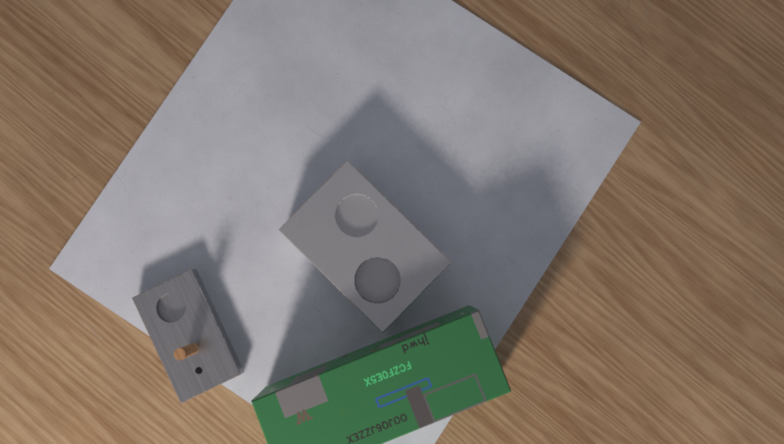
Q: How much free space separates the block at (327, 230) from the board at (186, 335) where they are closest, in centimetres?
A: 6.0
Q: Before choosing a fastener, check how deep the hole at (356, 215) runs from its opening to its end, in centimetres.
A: 0.3
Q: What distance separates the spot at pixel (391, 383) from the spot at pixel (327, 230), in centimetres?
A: 9.8
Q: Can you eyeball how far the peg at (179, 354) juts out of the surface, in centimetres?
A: 3.0
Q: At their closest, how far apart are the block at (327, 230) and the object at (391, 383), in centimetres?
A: 0.6
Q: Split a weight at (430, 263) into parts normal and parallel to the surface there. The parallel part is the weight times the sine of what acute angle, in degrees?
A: 0
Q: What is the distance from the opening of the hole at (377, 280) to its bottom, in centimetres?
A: 1.9
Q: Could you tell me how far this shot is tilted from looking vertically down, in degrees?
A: 4
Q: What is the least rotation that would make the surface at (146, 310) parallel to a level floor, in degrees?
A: 0
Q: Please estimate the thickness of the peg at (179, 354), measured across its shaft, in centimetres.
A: 0.7
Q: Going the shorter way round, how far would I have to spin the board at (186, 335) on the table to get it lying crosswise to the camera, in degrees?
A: 64
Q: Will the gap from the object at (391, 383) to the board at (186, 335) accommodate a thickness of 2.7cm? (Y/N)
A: N
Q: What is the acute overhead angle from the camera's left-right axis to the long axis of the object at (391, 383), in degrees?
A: 22
